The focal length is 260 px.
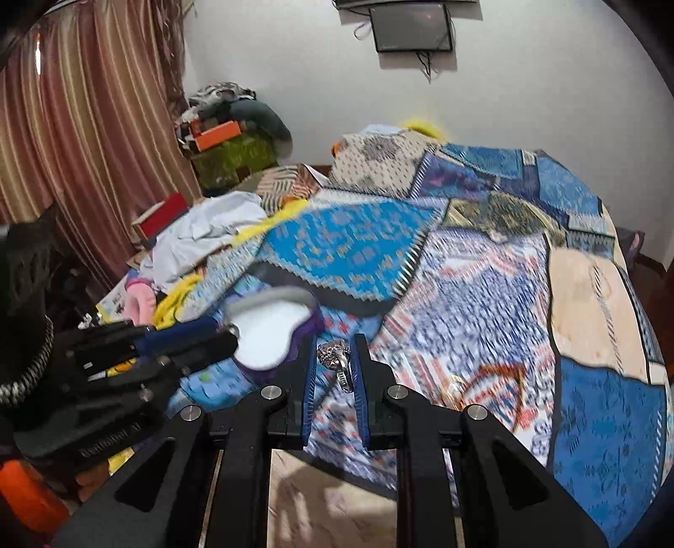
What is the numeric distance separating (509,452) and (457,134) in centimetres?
151.4

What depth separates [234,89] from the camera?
49.74 inches

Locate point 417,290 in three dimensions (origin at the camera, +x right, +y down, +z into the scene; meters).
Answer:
(0.095, 0.012, 0.267)

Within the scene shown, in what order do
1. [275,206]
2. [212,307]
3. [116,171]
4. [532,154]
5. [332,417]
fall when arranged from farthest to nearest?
[116,171] > [275,206] > [532,154] > [212,307] > [332,417]

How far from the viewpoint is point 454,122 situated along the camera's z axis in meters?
1.087

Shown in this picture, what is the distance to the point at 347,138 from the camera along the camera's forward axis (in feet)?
2.105

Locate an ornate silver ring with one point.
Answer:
[337, 358]

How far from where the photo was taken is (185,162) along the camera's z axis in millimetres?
1490

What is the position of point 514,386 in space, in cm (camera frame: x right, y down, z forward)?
(13.1, 7.6, 13.8)

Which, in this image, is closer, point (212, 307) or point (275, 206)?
point (212, 307)

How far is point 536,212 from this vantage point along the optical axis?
36.6 centimetres

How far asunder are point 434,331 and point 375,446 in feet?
0.445

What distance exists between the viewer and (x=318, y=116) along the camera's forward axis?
1.415 meters

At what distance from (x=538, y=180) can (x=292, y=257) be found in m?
0.655

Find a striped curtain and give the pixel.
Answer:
(84, 126)

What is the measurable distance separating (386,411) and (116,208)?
6.121 feet

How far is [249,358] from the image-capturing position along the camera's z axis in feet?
0.694

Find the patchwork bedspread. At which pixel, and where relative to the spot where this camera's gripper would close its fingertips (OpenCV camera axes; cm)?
(463, 295), offset (12.0, -2.2, 8.1)

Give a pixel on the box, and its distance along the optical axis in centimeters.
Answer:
(269, 332), 23.8 centimeters

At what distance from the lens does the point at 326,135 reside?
1490 mm

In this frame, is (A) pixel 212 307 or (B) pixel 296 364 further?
(A) pixel 212 307
